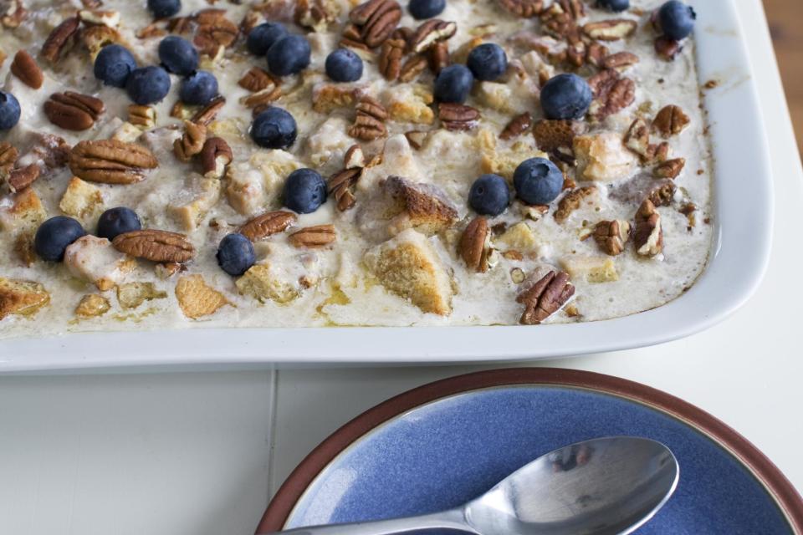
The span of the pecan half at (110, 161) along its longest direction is 2.9 centimeters.
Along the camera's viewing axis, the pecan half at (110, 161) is 47.0 centimeters out.
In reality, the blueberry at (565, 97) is 1.7 centimeters wide.
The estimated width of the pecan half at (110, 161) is 1.4 centimeters.
